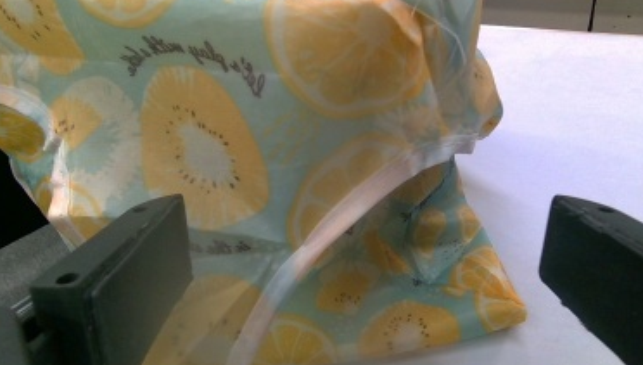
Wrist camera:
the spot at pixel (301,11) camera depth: 0.096 m
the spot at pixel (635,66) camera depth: 0.340 m
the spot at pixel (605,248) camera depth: 0.074 m
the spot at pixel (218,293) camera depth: 0.132 m
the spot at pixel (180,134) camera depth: 0.124 m
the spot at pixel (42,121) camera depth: 0.148 m
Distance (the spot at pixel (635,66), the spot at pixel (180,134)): 0.411 m
